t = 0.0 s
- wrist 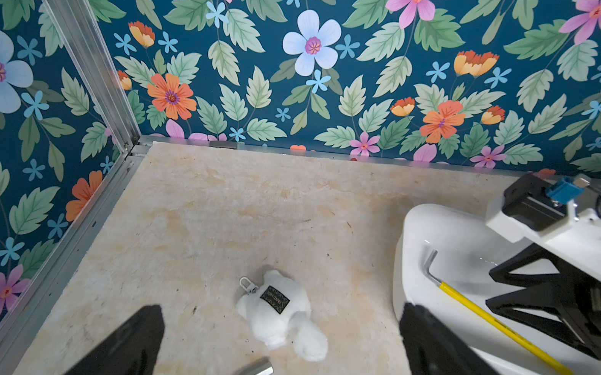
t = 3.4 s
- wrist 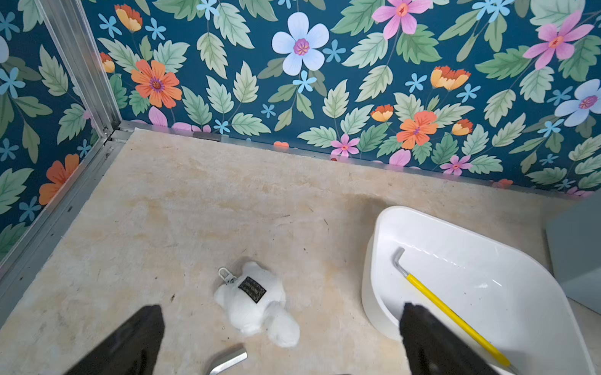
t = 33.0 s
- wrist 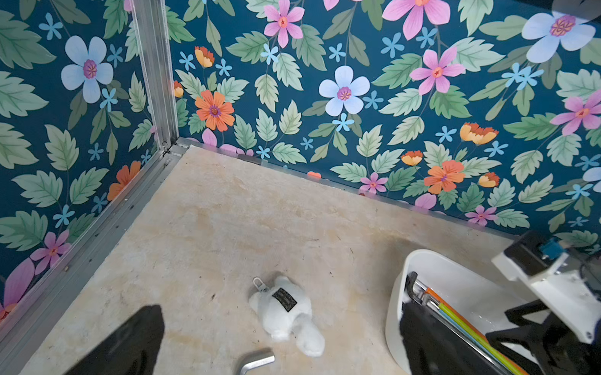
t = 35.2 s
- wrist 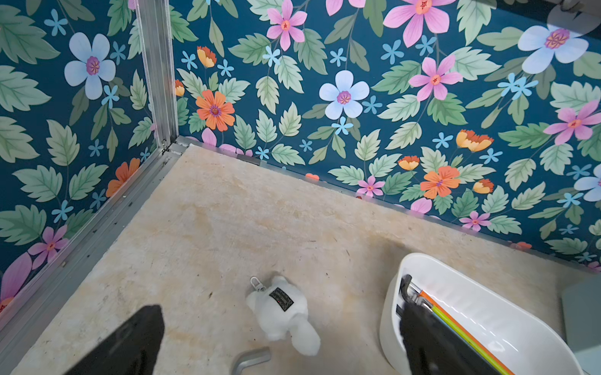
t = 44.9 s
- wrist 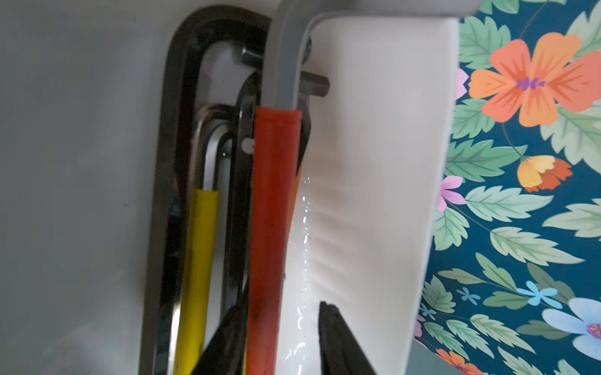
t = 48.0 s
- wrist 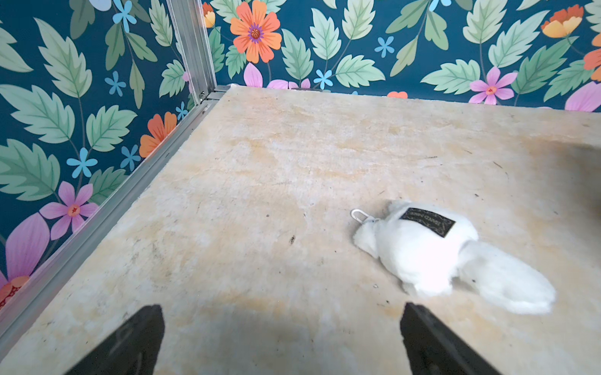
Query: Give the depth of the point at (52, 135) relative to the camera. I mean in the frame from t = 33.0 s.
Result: 32.2 centimeters
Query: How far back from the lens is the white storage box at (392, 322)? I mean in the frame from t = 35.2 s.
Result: 34.5 centimeters
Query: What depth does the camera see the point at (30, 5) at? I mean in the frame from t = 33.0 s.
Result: 25.5 centimeters
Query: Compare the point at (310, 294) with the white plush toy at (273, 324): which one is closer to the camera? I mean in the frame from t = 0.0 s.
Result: the white plush toy at (273, 324)
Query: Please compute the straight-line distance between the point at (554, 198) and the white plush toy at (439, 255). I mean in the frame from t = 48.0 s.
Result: 18.0 centimeters
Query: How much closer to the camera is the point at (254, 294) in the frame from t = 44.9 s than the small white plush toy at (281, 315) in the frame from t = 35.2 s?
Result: 23.9 centimeters
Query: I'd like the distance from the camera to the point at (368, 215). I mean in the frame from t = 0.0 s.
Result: 42.4 centimeters
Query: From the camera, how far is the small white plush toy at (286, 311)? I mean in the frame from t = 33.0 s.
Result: 32.8 centimeters
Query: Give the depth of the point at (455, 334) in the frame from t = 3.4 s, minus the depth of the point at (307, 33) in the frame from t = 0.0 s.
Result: -28.7 centimeters
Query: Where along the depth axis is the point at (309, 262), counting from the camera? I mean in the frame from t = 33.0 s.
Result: 42.9 centimeters
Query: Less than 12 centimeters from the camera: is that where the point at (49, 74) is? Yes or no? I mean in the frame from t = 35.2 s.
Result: no
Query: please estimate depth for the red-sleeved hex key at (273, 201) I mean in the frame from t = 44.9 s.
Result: 8.0 centimeters
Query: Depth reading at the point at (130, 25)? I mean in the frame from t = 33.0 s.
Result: 39.7 centimeters
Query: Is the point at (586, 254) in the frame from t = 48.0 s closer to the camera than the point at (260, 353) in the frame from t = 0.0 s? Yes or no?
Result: yes
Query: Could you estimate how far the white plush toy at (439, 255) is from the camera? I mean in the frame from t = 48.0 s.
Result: 16.7 centimeters
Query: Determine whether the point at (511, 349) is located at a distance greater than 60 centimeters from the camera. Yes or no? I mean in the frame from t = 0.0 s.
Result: no
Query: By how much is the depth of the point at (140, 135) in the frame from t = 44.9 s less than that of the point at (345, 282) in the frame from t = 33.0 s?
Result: 34.4 centimeters
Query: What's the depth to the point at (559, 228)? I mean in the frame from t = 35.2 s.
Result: 57.0 centimeters
